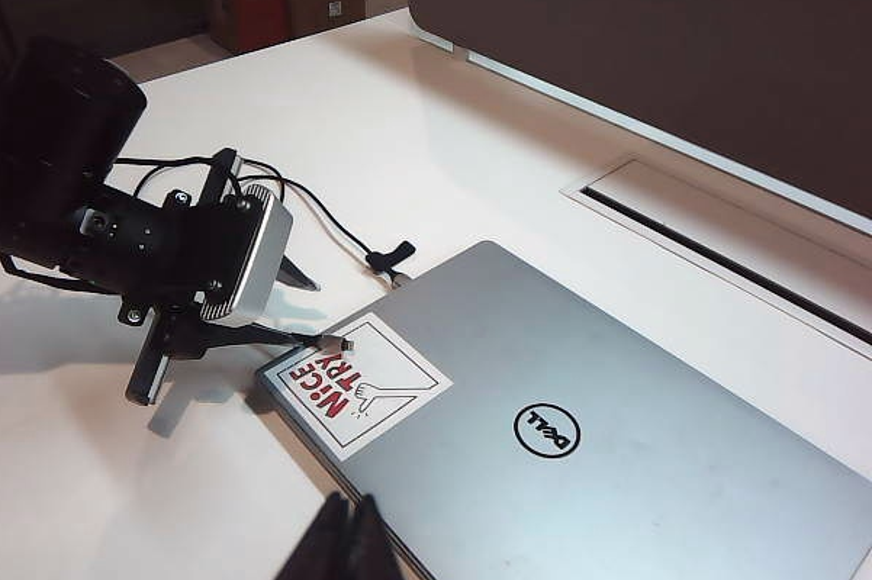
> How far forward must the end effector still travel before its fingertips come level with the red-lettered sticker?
255 mm along the approach axis.
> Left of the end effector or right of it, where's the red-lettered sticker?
For the red-lettered sticker, it's left.
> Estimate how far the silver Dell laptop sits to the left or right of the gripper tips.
Just about 83 mm to the right.
